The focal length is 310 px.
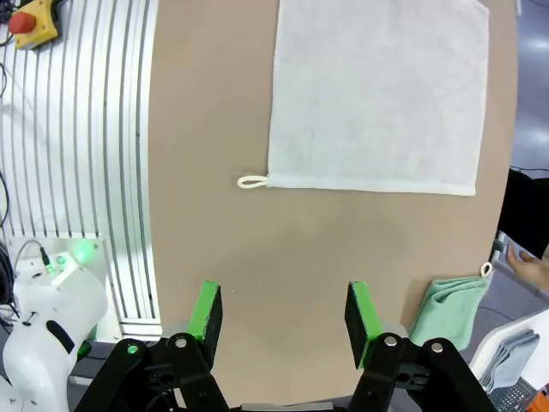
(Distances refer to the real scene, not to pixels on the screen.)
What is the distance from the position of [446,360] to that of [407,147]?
1.236 feet

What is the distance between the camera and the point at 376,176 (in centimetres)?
41.2

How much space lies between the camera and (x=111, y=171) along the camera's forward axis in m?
0.477

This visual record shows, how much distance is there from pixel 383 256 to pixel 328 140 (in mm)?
198

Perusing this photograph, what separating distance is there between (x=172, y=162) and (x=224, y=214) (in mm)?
92

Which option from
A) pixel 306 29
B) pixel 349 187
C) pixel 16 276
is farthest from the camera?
pixel 16 276

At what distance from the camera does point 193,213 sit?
0.384 meters

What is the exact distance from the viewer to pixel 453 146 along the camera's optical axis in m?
0.421

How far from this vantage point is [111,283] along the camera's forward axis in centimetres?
52.8

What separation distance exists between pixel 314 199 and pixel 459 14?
1.257ft

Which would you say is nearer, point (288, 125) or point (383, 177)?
point (288, 125)

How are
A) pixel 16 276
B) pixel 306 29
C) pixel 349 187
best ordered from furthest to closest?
pixel 16 276 → pixel 349 187 → pixel 306 29

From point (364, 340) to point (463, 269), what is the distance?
514 millimetres

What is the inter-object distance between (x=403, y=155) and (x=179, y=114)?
0.994ft

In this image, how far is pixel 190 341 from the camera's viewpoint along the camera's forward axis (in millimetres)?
97

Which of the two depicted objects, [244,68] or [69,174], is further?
[69,174]

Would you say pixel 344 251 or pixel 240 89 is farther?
pixel 344 251

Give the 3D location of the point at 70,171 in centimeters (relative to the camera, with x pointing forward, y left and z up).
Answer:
(46.2, 36.0, 7.0)

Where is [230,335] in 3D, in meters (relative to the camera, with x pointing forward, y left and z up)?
(0.448, 0.070, -0.189)

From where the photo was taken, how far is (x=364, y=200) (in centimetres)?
42.0

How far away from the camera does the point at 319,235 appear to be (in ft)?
1.389

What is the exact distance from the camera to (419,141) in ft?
1.338

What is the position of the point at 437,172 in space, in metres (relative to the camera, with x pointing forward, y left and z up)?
(0.428, -0.245, 0.059)
